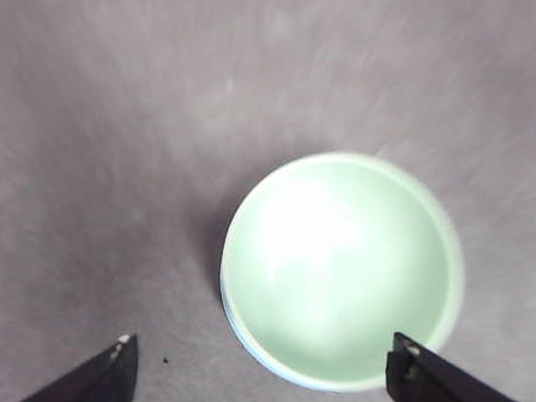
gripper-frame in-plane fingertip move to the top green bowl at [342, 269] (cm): 5.7 to the right, 8.4 down
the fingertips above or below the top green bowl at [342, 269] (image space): below
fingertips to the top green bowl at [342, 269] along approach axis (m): 0.248
